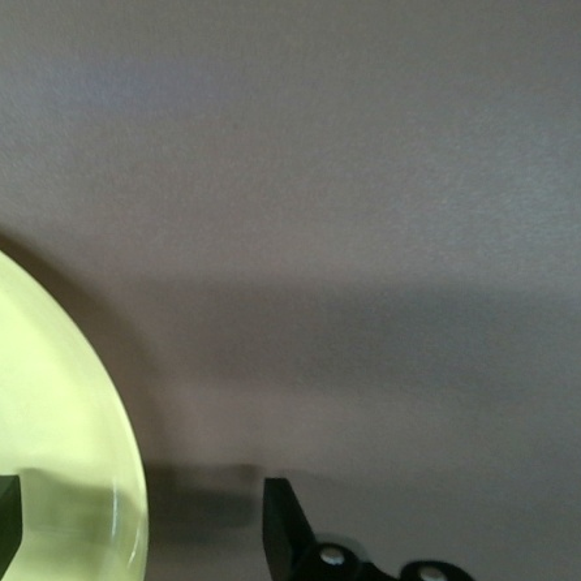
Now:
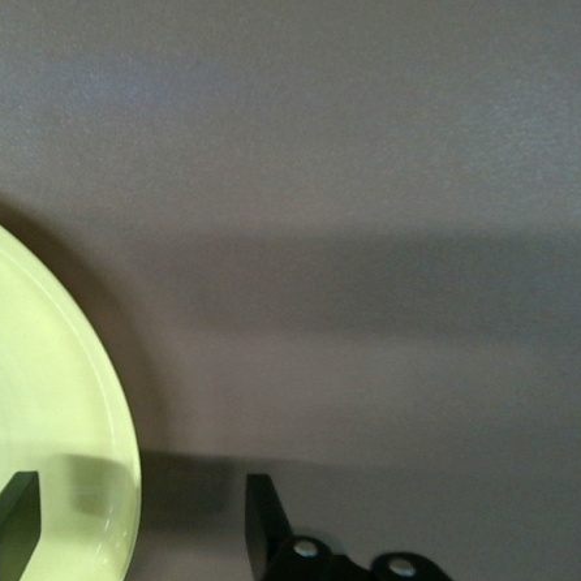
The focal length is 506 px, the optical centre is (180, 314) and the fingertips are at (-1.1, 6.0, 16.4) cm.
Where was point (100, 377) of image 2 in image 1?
[105, 400]
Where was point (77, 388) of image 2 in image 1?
[77, 410]
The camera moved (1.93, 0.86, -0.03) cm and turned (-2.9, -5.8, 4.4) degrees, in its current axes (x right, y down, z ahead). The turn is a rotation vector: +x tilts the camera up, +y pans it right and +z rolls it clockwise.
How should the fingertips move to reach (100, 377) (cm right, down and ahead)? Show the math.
Match in image 1: (105, 400)
Lens distortion: small
Without the rotation = (105, 400) rotated by (2.9, 5.8, -4.4) degrees = (163, 377)
Shift in x = 163 - 100 = 63 px
Pixels from centre = 163 - 180 = -17 px
Depth = (focal length · move right - pixels from centre · move ahead) / shift = (506 · 1.93 - (-17) · (-0.03)) / 63 = (976.58 - 0.51) / 63 = 976.07 / 63 = 15.5 cm
Right of the camera = (x - centre x) · depth / focal length = (100 - 180) · 15.5 / 506 = -2.5 cm
Down from the camera = (y - centre y) · depth / focal length = (377 - 314) · 15.5 / 506 = 1.9 cm
From the fingertips = (right, down, depth) - fingertips = (-2.5, 1.9, 15.5) - (-1.1, 6.0, 16.4) = (-1.4, -4.1, -0.9) cm
Would the fingertips close on that exact spot? no
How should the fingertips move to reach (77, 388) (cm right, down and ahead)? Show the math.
Match in image 1: (77, 410)
Lens distortion: small
Without the rotation = (77, 410) rotated by (2.9, 5.8, -4.4) degrees = (137, 388)
Shift in x = 137 - 77 = 60 px
Pixels from centre = 137 - 180 = -43 px
Depth = (focal length · move right - pixels from centre · move ahead) / shift = (506 · 1.93 - (-43) · (-0.03)) / 60 = (976.58 - 1.29) / 60 = 975.29 / 60 = 16.3 cm
Right of the camera = (x - centre x) · depth / focal length = (77 - 180) · 16.3 / 506 = -3.3 cm
Down from the camera = (y - centre y) · depth / focal length = (388 - 314) · 16.3 / 506 = 2.4 cm
From the fingertips = (right, down, depth) - fingertips = (-3.3, 2.4, 16.3) - (-1.1, 6.0, 16.4) = (-2.2, -3.6, -0.1) cm
Would the fingertips close on that exact spot? no
